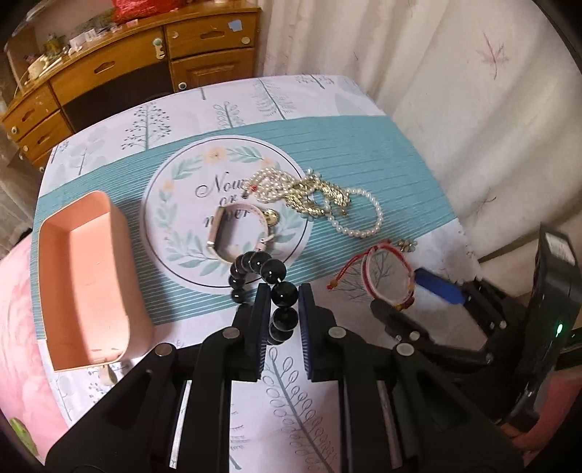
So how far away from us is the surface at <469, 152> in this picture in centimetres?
I'd estimate 25.3 cm.
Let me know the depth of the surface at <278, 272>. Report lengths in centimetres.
The surface at <278, 272> sits about 12.9 cm away.
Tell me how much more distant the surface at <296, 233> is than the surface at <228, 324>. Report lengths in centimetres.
It's 4.8 cm farther away.
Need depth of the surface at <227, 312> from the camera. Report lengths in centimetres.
About 20.0 cm from the camera.
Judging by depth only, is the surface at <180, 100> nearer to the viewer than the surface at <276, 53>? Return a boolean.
true
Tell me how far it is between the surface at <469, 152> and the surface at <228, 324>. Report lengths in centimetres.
Looks like 41.7 cm.
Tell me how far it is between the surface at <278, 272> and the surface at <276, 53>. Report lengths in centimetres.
I get 79.1 cm.
